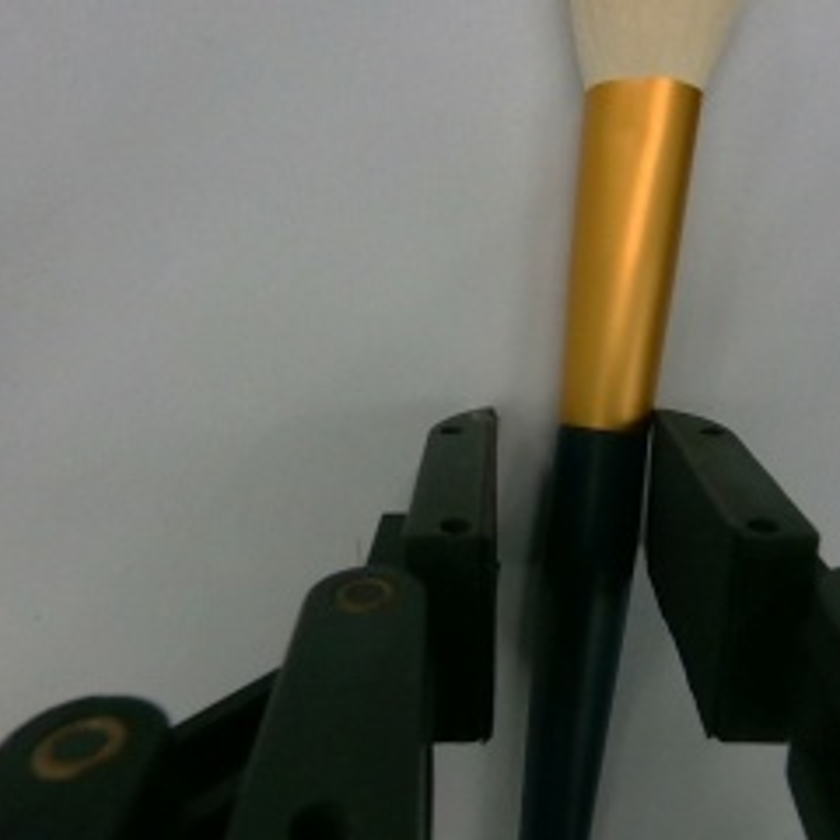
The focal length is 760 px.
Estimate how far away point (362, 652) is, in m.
0.061
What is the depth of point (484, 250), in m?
0.111
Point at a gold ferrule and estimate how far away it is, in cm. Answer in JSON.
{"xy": [642, 110], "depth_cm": 8.7}
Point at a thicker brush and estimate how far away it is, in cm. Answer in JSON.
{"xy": [652, 43], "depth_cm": 8.8}
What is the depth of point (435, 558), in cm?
7.1
